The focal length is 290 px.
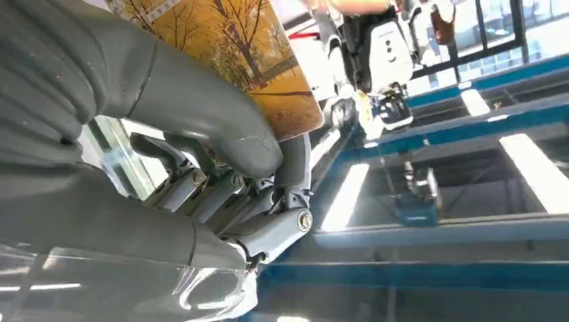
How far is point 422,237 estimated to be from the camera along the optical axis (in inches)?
84.98

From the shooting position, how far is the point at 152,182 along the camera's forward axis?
3.212 meters

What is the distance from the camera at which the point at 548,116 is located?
10.933ft

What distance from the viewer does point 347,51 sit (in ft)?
5.996

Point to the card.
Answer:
(249, 61)

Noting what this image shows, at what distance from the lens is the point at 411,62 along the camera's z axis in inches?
69.93

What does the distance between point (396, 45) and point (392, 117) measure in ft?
1.486

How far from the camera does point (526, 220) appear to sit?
183.0 centimetres

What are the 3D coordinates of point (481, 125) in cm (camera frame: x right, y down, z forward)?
(248.0, -48.4, 363.4)

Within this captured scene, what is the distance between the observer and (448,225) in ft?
6.735

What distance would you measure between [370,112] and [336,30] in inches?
22.23

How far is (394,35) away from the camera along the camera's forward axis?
1.711 meters

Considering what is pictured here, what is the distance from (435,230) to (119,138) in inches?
120.72

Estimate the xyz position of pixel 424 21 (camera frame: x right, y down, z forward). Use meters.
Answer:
(0.881, -0.896, 1.819)
